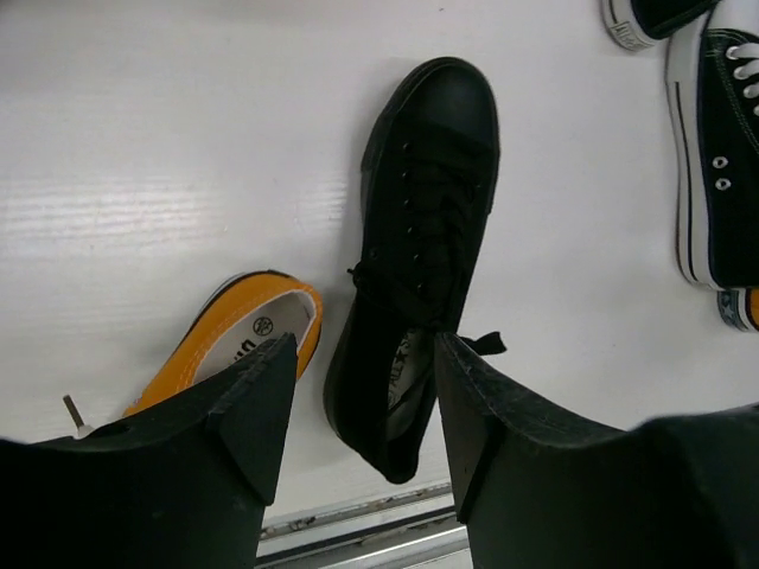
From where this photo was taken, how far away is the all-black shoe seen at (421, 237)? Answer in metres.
0.262

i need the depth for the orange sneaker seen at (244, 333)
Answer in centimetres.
26.2

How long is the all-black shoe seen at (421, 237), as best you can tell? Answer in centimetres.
24.0

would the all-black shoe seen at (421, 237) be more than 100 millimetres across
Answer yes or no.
no

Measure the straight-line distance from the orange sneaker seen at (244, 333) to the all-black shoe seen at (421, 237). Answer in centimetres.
11.3

